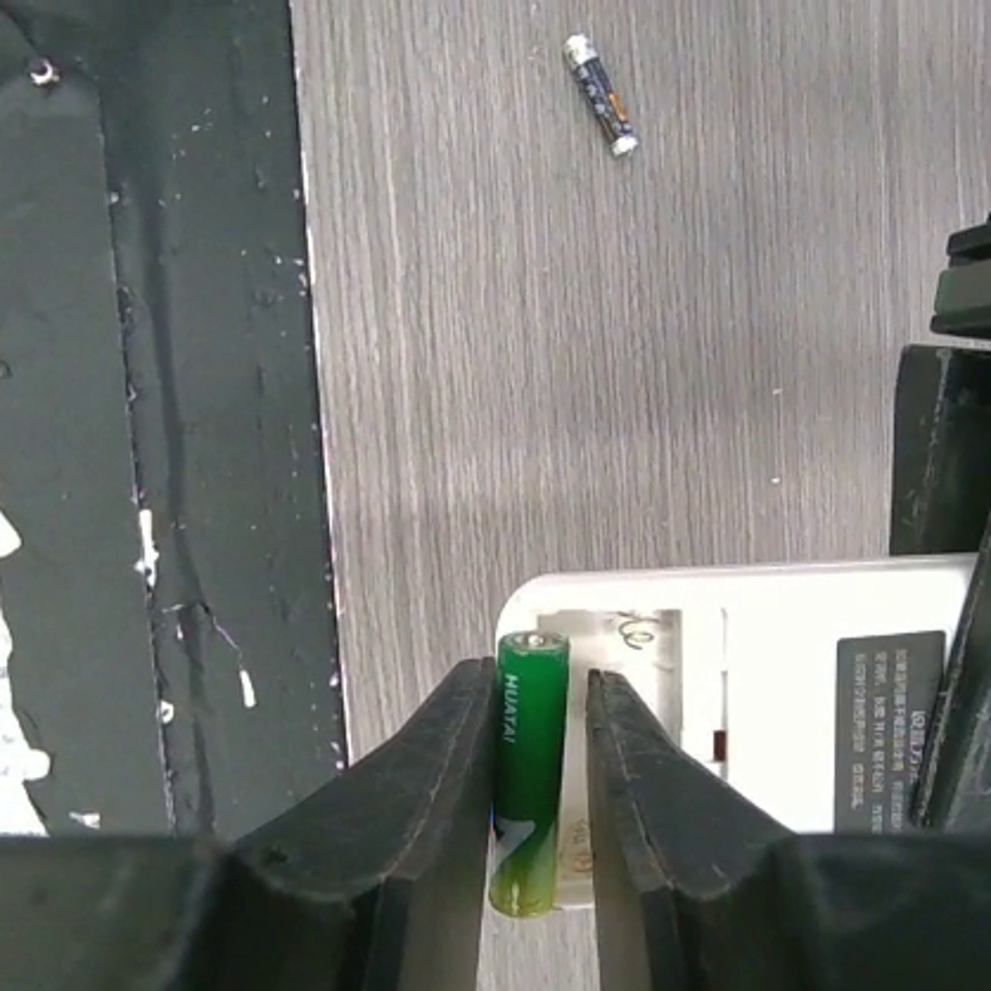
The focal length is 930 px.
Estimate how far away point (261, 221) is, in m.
0.306
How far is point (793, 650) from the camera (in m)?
0.139
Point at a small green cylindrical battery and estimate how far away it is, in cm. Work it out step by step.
Position in the image: (534, 657)
Opposite edges: (523, 916), (534, 632)
Size in the image = √((534 - 523)² + (916 - 632)²) = 284 px
True size ≈ 4.3 cm
Distance = focal length × true size / size in the image = 930 × 4.3 / 284 = 14.1 cm
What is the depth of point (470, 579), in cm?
33.8
